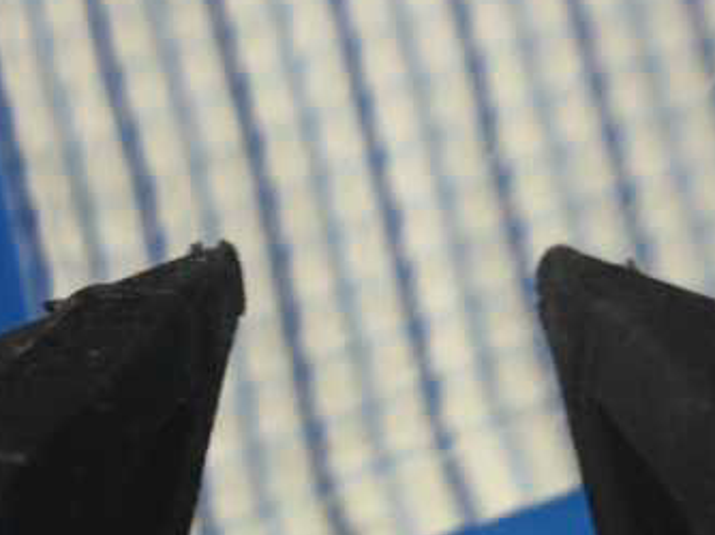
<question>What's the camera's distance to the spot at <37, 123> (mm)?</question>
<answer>315 millimetres.</answer>
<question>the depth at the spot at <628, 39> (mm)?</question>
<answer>315 millimetres.</answer>
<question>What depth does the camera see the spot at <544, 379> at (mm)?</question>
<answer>304 millimetres.</answer>
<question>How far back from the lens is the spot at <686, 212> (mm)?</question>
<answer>309 millimetres.</answer>
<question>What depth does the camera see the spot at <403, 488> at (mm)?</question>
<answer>300 millimetres.</answer>
